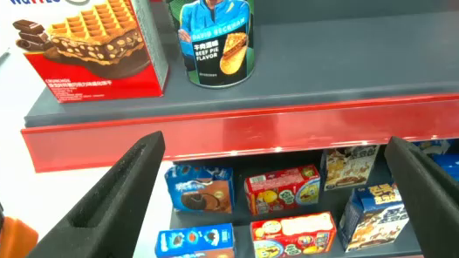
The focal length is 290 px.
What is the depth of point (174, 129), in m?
0.245
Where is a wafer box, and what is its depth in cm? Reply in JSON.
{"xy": [86, 44], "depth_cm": 21.4}
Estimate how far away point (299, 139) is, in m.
0.252
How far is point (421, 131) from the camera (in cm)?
25.2
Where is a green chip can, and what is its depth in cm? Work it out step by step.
Position in the image: (217, 44)
Edges: (180, 44), (253, 44)
Apparent size = 253 − 180 = 73 px
Actual size ≈ 6.1 cm
Depth = focal length × actual size ÷ apparent size = 290 × 6.1 ÷ 73 = 24.2 cm
